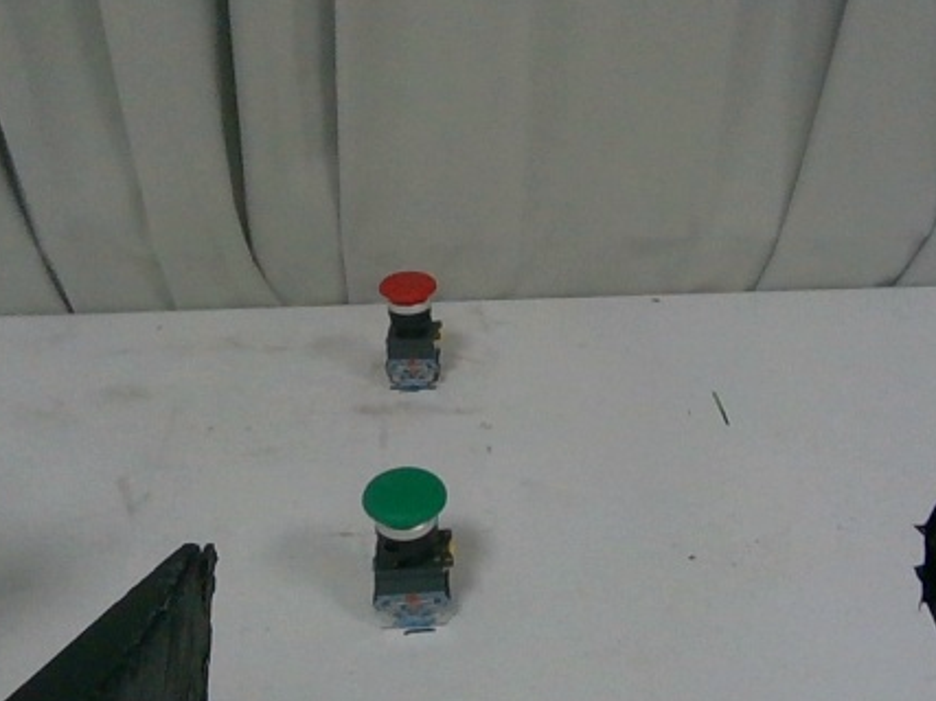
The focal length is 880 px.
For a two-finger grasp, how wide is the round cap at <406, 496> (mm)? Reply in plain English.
Around 36 mm across.
